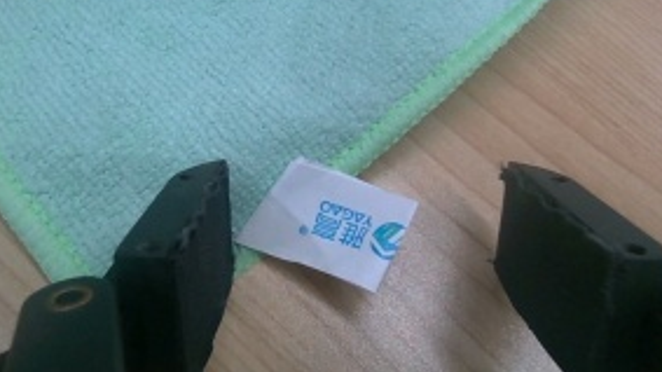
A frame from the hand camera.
The straight-line distance between the cloth at (190,26) and the small white care label at (328,223) is 0.055 m.
The true width of the small white care label is 0.020 m.
Taking its longest dimension, the small white care label measures about 0.029 m.
